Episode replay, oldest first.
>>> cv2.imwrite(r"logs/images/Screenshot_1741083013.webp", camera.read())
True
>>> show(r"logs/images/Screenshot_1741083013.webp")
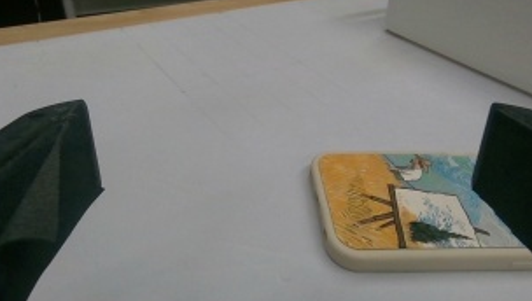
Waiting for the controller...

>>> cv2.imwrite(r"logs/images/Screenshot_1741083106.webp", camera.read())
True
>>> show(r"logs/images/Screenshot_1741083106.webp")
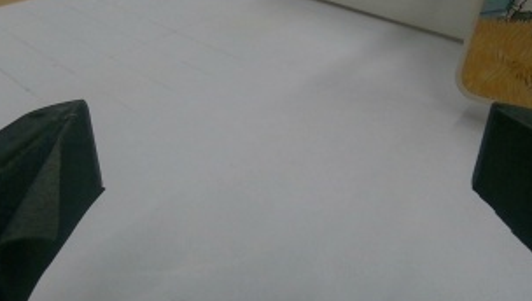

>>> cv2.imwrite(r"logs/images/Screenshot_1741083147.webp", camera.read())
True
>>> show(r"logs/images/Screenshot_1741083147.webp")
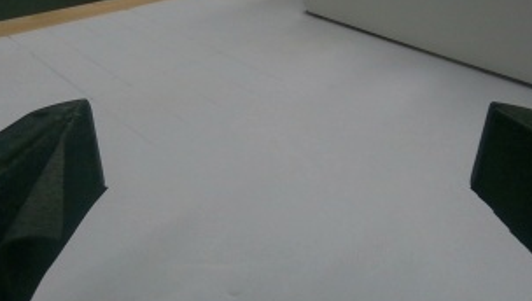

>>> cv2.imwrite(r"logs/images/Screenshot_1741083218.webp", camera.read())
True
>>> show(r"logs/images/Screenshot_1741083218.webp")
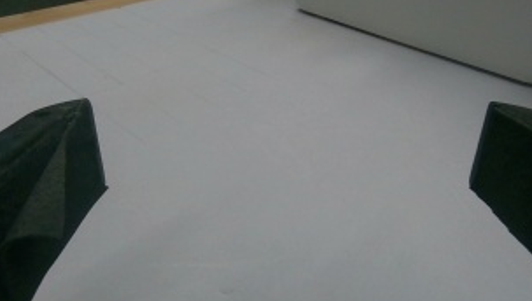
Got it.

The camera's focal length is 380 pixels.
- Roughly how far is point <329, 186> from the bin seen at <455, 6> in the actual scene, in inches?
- 8.6 in
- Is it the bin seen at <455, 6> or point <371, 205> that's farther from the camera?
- The bin seen at <455, 6>
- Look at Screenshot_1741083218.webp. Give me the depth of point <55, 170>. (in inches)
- 2.7 in
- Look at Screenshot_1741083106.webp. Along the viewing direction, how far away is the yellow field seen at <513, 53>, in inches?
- 8.0 in
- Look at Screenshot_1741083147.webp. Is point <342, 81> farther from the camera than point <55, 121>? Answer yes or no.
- Yes
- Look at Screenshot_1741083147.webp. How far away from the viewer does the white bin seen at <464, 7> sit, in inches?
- 12.4 in
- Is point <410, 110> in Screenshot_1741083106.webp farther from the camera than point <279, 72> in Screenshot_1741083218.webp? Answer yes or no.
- No
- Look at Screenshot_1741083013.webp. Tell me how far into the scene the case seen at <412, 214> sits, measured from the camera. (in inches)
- 8.0 in
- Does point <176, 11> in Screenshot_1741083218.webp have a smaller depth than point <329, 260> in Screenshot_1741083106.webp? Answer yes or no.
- No
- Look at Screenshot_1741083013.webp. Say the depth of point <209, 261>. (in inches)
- 7.4 in
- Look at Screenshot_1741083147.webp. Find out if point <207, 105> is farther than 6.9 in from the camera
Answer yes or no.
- Yes
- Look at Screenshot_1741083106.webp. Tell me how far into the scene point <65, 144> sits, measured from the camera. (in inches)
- 2.7 in
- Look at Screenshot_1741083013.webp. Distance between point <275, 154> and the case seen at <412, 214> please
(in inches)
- 3.7 in
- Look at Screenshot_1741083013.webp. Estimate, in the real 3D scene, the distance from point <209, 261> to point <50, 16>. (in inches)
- 67.5 in
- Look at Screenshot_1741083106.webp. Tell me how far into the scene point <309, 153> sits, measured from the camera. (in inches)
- 8.2 in
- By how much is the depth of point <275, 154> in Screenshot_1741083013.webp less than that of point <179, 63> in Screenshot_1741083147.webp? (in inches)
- 2.5 in
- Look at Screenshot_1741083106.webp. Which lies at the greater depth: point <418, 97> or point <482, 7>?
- Point <418, 97>
